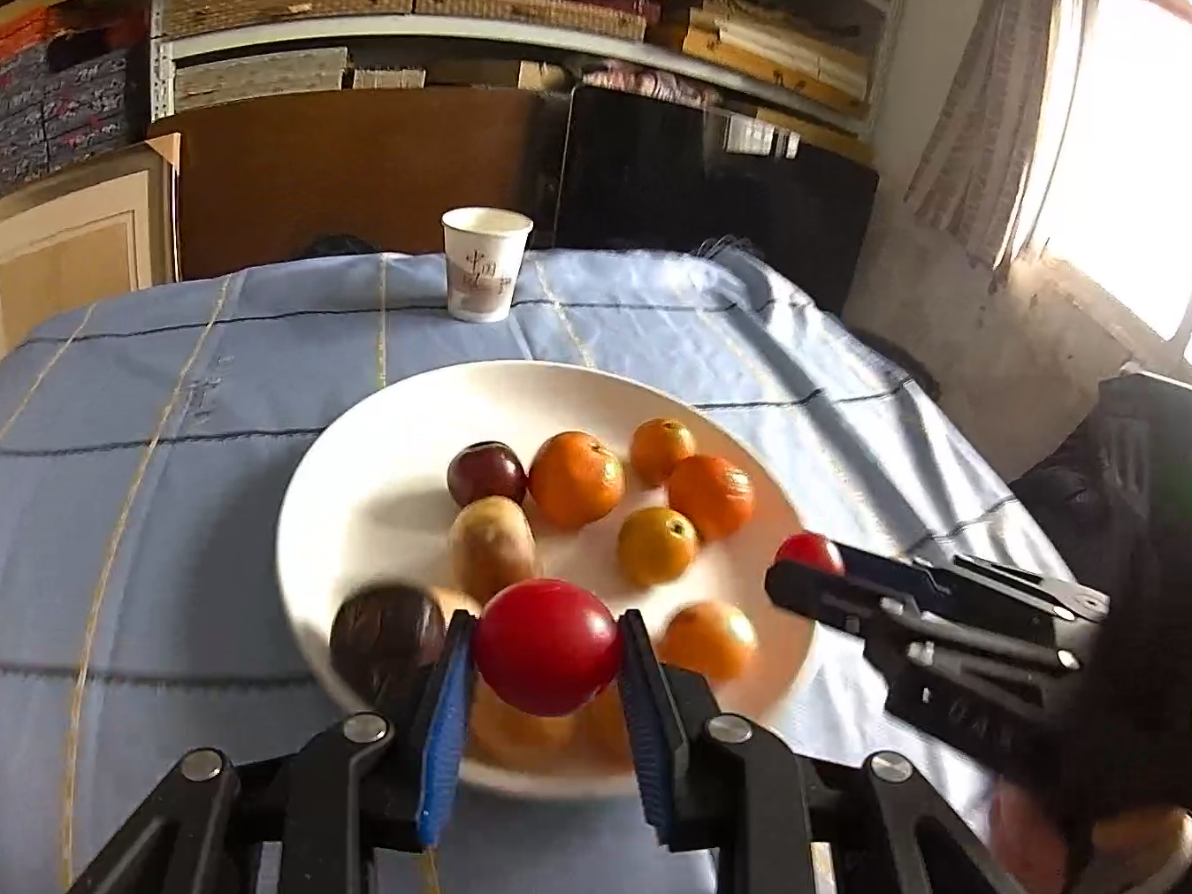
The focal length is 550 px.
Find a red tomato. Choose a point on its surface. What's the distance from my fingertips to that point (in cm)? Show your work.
Where the fingertips would meet: at (544, 636), depth ≈ 13.1 cm
Red tomato: at (545, 638), depth ≈ 10.5 cm
Ahead = object depth - fingertip depth = 10.5 - 13.1 = -2.6 cm
Right of the fingertips ≈ 0.0 cm
Down from the fingertips ≈ -0.6 cm
Distance = √(ahead² + right² + down²) = √((-2.6)² + 0.0² + (-0.6)²) = 2.7 cm
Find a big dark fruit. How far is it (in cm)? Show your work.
Location: (486, 467)
Opposite edges: (447, 476), (523, 471)
Size in the image = √((523 - 447)² + (476 - 471)²) = 76 px
Actual size ≈ 3.6 cm
Depth = focal length × actual size / size in the image = 550 × 3.6 / 76 = 26.1 cm
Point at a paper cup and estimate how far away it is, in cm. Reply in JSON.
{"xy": [486, 240], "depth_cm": 38.3}
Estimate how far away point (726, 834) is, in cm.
6.0
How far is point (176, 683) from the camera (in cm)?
18.8
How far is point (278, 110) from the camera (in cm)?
83.2
